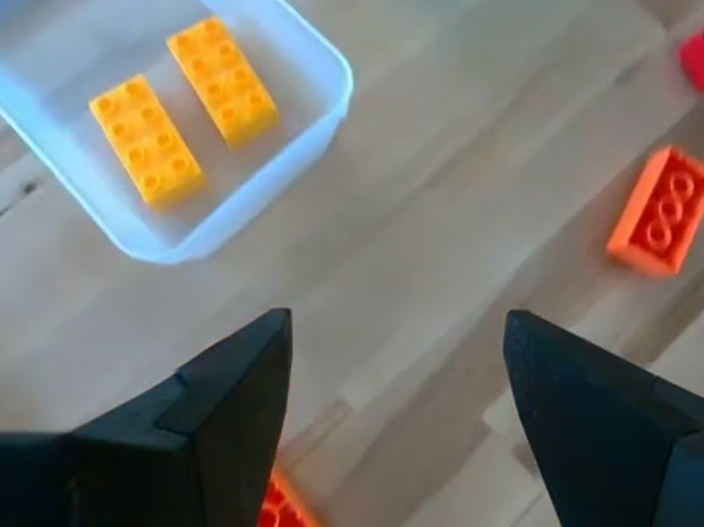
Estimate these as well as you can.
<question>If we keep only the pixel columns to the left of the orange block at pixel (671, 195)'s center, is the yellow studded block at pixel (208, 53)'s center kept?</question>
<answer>yes</answer>
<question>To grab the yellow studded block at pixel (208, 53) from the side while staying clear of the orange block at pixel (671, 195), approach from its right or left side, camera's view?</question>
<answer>left</answer>
